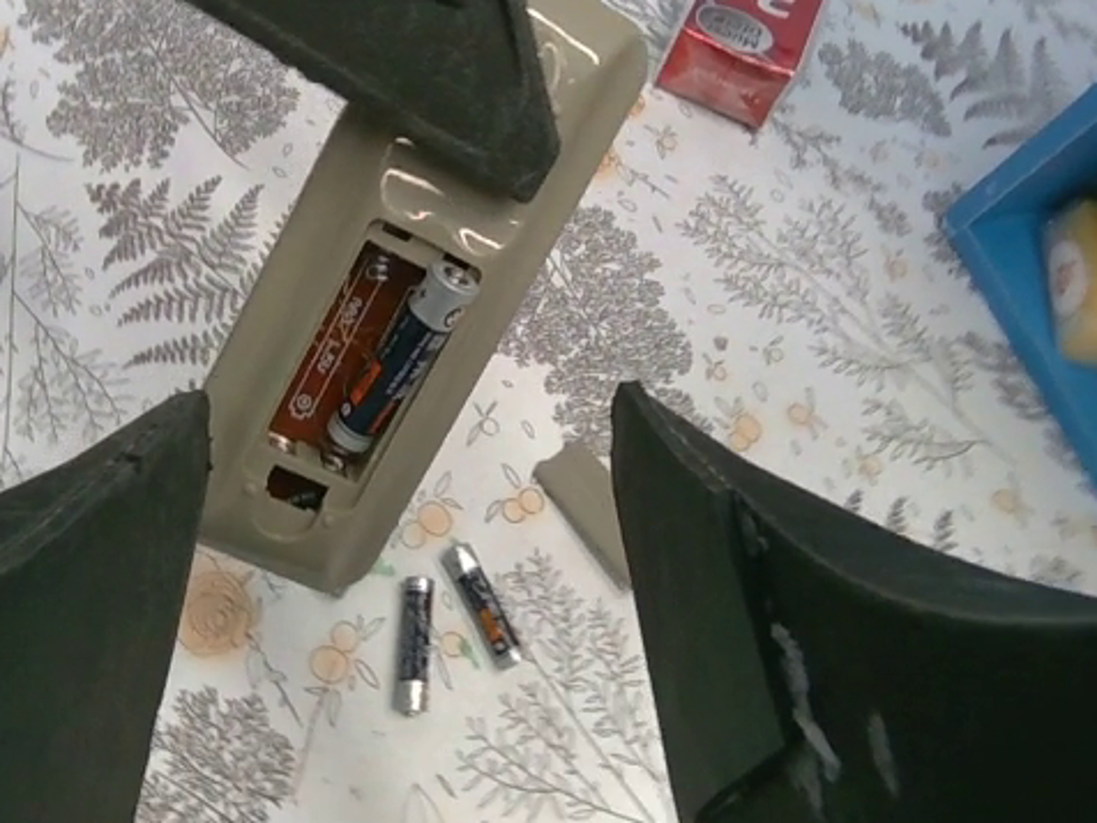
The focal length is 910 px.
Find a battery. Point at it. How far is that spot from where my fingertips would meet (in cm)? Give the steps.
Where the fingertips would meet: pixel (409, 412), depth ≈ 14.9 cm
Battery: pixel (459, 563), depth ≈ 31.1 cm
Forward = object depth − fingertip depth = 31.1 − 14.9 = 16.2 cm
Right of the fingertips ≈ 1.6 cm
Down from the fingertips ≈ 7.3 cm
Distance = √(forward² + right² + down²) = √(16.2² + 1.6² + 7.3²) = 17.8 cm
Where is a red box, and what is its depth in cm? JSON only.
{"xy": [743, 42], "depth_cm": 40.6}
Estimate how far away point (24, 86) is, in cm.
38.5
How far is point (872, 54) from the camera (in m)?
0.468
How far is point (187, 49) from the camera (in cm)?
40.7
